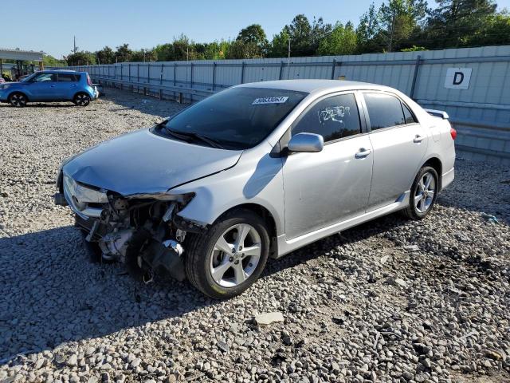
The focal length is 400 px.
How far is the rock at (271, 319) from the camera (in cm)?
311.3
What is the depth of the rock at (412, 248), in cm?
447.7
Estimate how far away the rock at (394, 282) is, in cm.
374.4
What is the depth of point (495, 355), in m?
2.81
